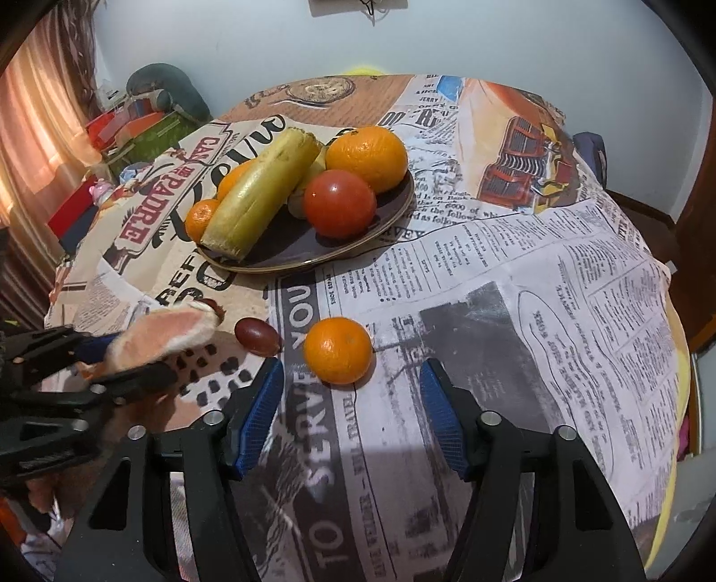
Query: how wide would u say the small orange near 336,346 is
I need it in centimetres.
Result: 3.3 centimetres.
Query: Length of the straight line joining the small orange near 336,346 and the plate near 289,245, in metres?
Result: 0.104 metres.
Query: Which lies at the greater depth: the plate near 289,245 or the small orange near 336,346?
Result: The plate.
